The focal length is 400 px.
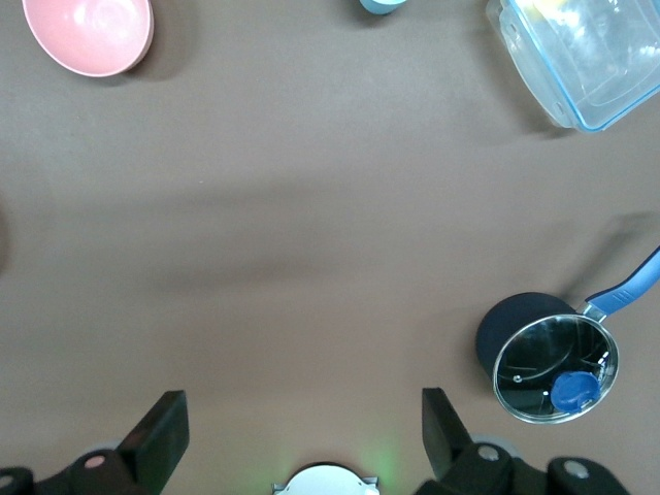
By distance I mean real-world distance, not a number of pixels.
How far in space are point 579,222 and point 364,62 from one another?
37.5cm

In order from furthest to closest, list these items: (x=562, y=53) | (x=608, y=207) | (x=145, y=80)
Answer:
(x=608, y=207) → (x=145, y=80) → (x=562, y=53)

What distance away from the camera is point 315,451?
2.228 feet

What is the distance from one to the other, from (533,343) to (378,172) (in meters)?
0.344

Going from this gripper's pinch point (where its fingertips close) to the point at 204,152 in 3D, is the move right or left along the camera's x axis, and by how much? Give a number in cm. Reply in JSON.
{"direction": "left", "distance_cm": 16.1}

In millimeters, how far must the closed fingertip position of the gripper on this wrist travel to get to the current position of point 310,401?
521

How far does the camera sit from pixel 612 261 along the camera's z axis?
0.584 meters

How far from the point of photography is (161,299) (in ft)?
1.950

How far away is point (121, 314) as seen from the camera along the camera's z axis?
1.971 ft

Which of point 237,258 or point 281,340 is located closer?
point 237,258

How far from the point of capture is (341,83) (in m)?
0.510

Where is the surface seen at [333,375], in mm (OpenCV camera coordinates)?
(2, 202, 635)

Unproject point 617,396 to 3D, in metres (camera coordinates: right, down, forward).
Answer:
(0.470, 0.244, 0.653)

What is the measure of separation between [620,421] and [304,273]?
1.940 ft

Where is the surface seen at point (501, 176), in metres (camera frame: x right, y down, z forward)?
(0.233, -0.099, 0.547)

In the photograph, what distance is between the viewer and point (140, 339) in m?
0.614

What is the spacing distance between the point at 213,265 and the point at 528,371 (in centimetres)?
49.8

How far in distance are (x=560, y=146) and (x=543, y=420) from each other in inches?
15.23

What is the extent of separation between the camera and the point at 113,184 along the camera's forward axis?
0.545 metres

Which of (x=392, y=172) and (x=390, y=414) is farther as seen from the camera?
(x=390, y=414)

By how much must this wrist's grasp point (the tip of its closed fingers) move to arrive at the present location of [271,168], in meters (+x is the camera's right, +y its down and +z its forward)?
(-0.071, -0.169, 0.376)

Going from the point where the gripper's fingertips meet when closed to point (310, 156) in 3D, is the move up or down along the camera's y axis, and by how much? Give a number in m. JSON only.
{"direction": "up", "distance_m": 0.184}

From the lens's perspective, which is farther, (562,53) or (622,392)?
(622,392)

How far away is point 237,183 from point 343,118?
167mm

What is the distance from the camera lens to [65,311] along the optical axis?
23.57 inches

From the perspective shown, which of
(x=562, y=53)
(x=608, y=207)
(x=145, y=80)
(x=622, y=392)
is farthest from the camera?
(x=622, y=392)

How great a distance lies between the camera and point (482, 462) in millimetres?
100
